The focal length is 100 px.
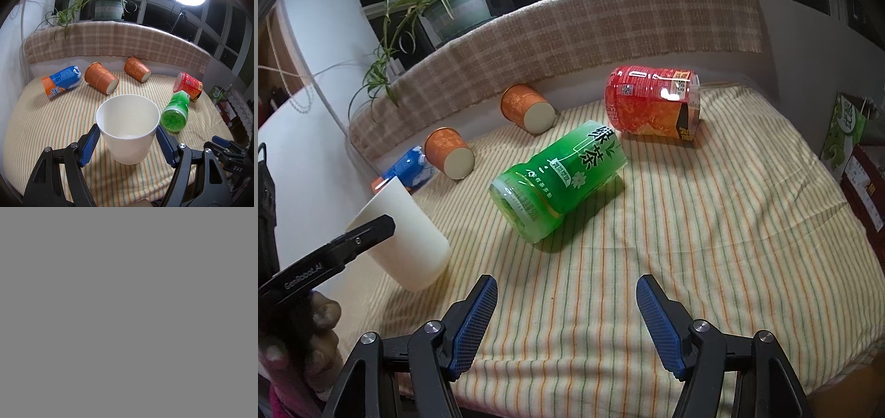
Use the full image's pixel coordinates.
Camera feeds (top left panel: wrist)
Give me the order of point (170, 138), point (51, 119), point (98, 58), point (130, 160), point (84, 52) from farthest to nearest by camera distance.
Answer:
point (98, 58)
point (84, 52)
point (51, 119)
point (130, 160)
point (170, 138)

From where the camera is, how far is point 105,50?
0.32 meters

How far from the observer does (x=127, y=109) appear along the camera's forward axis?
0.486 ft

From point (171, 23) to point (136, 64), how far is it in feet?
3.58

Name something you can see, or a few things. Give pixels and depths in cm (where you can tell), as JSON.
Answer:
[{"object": "red drink can", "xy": [188, 85], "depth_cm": 28.3}, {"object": "striped tablecloth", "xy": [47, 127], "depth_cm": 17.0}, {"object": "checked cloth", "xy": [110, 41], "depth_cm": 29.5}, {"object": "white cup", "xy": [127, 132], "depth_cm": 16.6}, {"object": "potted plant", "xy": [108, 9]}, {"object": "green tea bottle", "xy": [175, 114], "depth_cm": 18.8}]

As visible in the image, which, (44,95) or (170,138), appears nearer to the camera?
(170,138)

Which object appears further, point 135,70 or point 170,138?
point 135,70

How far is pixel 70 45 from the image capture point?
0.27 metres

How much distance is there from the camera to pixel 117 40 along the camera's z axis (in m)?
0.29

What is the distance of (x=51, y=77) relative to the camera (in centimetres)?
20.2

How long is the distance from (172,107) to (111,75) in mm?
173

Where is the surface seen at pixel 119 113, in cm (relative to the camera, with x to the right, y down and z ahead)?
(-1.2, 1.9, 14.8)

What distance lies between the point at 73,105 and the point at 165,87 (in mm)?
320

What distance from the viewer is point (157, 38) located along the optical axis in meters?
0.30

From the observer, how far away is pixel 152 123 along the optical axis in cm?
12.8

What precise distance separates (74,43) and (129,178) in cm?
41.7

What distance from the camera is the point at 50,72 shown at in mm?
320

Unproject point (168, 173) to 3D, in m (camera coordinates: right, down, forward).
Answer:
(0.084, 0.147, 0.147)
